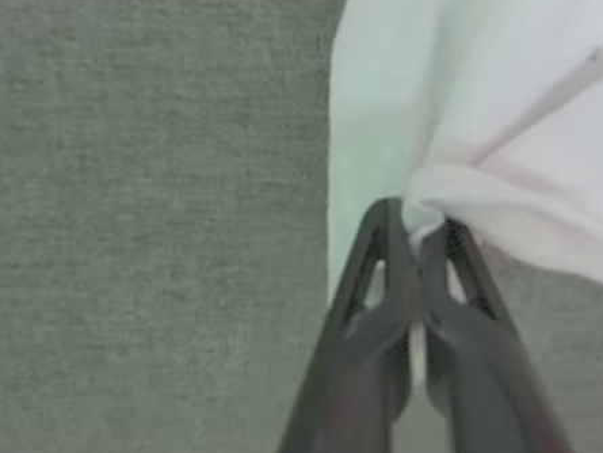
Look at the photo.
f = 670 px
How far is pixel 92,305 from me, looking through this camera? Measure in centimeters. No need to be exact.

13 cm

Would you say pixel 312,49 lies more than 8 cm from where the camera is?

yep

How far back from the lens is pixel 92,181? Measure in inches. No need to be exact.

5 in

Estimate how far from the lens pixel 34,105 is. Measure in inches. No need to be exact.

5 in

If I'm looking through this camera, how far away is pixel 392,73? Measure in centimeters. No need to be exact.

11 cm

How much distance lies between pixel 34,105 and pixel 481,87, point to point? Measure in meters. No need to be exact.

0.08 m

